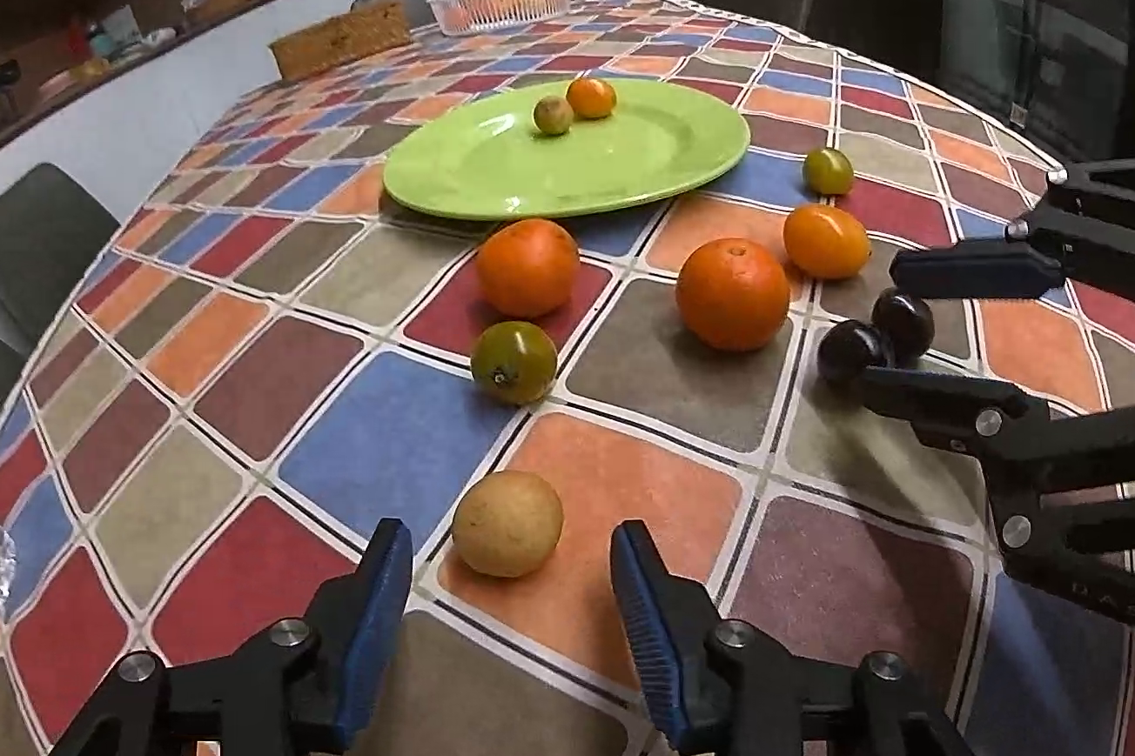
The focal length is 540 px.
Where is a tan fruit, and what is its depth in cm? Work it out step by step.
Pixel: (507, 521)
Edges: (453, 524), (562, 524)
Apparent span = 562 - 453 = 109 px
Physical span: about 2.7 cm
Distance from the camera = focal length * physical span / apparent span = 540 * 2.7 / 109 = 13.4 cm
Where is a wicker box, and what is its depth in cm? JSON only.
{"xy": [367, 30], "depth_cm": 77.3}
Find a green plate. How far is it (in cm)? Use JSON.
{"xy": [483, 164], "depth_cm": 30.6}
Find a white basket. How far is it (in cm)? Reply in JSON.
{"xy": [503, 3], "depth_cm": 71.0}
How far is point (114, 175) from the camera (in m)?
1.053
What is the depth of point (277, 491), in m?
0.173
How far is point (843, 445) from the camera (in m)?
0.141
